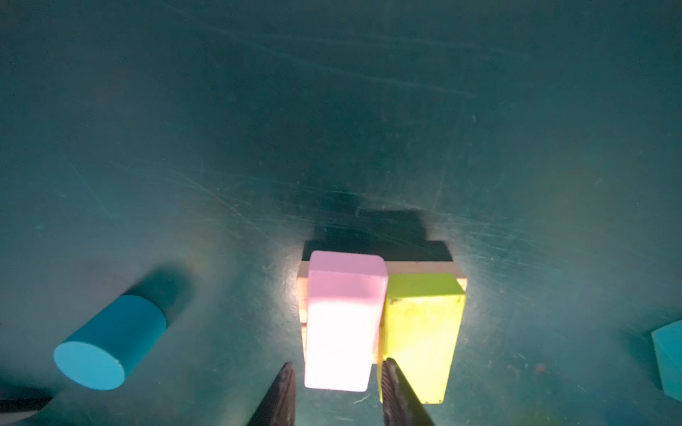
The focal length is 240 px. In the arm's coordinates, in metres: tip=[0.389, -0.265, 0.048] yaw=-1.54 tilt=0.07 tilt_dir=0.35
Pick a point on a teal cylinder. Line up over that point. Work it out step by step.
Teal cylinder: at (98, 357)
Going straight down, the gripper lands at: (334, 356)
Gap right in the picture ≈ -0.105 m
Gap up in the picture ≈ -0.003 m
Picture right, in the arm's axes = (cos(yaw), sin(yaw)) = (cos(-1.54), sin(-1.54)) = (0.031, -1.000)
Picture up, in the arm's axes = (-sin(yaw), cos(yaw)) = (1.000, 0.031)
Move = gap right × picture right + gap up × picture up = -0.105 × (0.031, -1.000) + (-0.003) × (1.000, 0.031) = (-0.006, 0.105) m
New position = tip + move = (0.389, -0.265) + (-0.006, 0.105) = (0.383, -0.160) m
Length of the move = √((-0.006)² + 0.105²) = 0.105 m
Lined up already (within 0.02 m)? 0.105 ≥ 0.02, so no
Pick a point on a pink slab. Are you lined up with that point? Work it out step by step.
Pink slab: at (346, 277)
Going straight down, the gripper lands at: (334, 356)
Gap right in the picture ≈ 0.005 m
Gap up in the picture ≈ 0.036 m
Picture right, in the arm's axes = (cos(yaw), sin(yaw)) = (cos(-1.54), sin(-1.54)) = (0.031, -1.000)
Picture up, in the arm's axes = (-sin(yaw), cos(yaw)) = (1.000, 0.031)
Move = gap right × picture right + gap up × picture up = 0.005 × (0.031, -1.000) + 0.036 × (1.000, 0.031) = (0.036, -0.004) m
New position = tip + move = (0.389, -0.265) + (0.036, -0.004) = (0.425, -0.269) m
Length of the move = √(0.036² + (-0.004)²) = 0.036 m
Lined up (within 0.02 m)? 0.036 ≥ 0.02, so no
